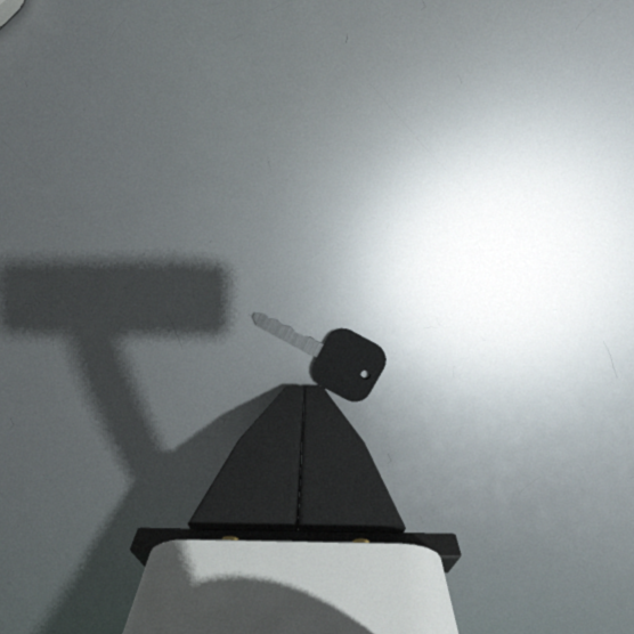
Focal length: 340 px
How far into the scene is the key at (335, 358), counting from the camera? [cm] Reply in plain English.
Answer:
It's roughly 14.0 cm from the lens.
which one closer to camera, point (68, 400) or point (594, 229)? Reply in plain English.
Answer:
That's point (594, 229).
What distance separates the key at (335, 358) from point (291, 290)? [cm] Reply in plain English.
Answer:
I get 3.4 cm.
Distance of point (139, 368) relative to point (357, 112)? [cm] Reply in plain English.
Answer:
Looks like 14.2 cm.
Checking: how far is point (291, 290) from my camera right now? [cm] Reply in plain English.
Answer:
Maybe 14.2 cm.
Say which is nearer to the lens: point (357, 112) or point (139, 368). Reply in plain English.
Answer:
That's point (357, 112).
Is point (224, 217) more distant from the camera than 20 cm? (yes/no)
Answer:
No.
